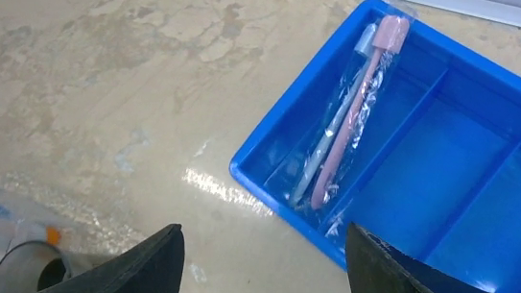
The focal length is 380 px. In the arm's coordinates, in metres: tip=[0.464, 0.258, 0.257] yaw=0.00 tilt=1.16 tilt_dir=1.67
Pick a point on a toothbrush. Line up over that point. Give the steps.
Toothbrush: pixel (394, 27)
Where the gripper would land: (319, 266)
Error right in the picture ≈ 0.078 m
Error up in the picture ≈ 0.181 m
Picture right, in the arm's axes = (cos(yaw), sin(yaw)) = (cos(0.00), sin(0.00)) = (1.000, 0.000)
Picture up, in the arm's axes = (-sin(yaw), cos(yaw)) = (0.000, 1.000)
Move = error right · picture right + error up · picture up = 0.078 · (1.000, 0.000) + 0.181 · (0.000, 1.000) = (0.078, 0.181) m
New position = tip + move = (0.464, 0.258) + (0.078, 0.181) = (0.542, 0.439) m
Distance to move = √(0.078² + 0.181²) = 0.197 m
Already lined up (within 0.02 m)? 0.197 ≥ 0.02, so no
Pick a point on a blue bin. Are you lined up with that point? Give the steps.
Blue bin: pixel (456, 178)
Where the gripper would land: (319, 266)
Error right in the picture ≈ 0.134 m
Error up in the picture ≈ 0.080 m
Picture right, in the arm's axes = (cos(yaw), sin(yaw)) = (cos(0.00), sin(0.00)) = (1.000, 0.000)
Picture up, in the arm's axes = (-sin(yaw), cos(yaw)) = (0.000, 1.000)
Move = error right · picture right + error up · picture up = 0.134 · (1.000, 0.000) + 0.080 · (0.000, 1.000) = (0.134, 0.080) m
New position = tip + move = (0.464, 0.258) + (0.134, 0.080) = (0.598, 0.338) m
Distance to move = √(0.134² + 0.080²) = 0.156 m
Lined up (within 0.02 m)? 0.156 ≥ 0.02, so no
